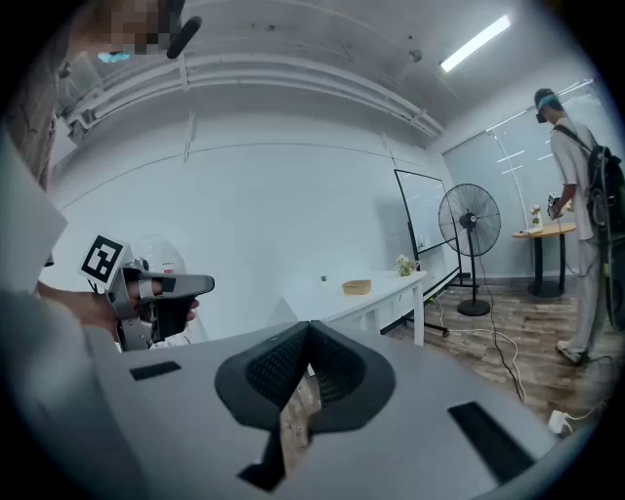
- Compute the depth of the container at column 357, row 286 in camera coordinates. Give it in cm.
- The container at column 357, row 286 is at a depth of 83 cm.
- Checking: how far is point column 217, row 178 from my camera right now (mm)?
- The camera is separated from point column 217, row 178 by 1120 mm.
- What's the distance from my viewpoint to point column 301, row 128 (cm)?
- Point column 301, row 128 lies at roughly 148 cm from the camera.
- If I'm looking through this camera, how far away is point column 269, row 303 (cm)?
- The estimated depth of point column 269, row 303 from the camera is 114 cm.
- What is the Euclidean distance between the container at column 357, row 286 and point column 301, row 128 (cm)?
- The segment joining the container at column 357, row 286 and point column 301, row 128 has a length of 179 cm.
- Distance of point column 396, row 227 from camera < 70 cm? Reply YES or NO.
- NO
